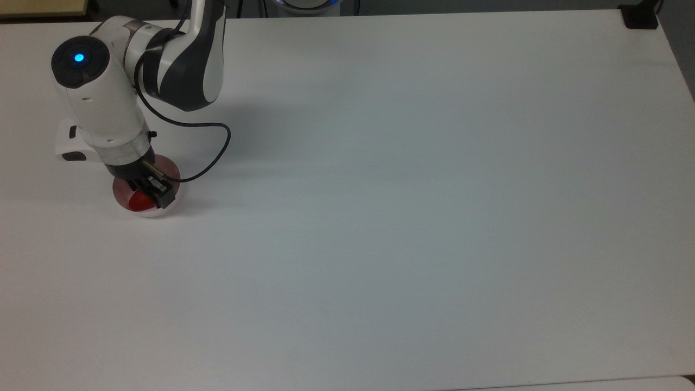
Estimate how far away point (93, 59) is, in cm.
57.9
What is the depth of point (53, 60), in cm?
57.9
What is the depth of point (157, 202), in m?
0.835
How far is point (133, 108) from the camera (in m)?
0.650
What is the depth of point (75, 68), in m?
0.573
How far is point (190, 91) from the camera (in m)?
0.650
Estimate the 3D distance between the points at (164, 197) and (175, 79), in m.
0.237
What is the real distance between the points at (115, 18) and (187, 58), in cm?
12.2
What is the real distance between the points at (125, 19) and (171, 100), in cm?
12.3
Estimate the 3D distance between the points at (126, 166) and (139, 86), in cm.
13.3
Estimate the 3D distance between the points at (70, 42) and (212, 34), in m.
0.170
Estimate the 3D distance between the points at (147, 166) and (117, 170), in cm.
4.4
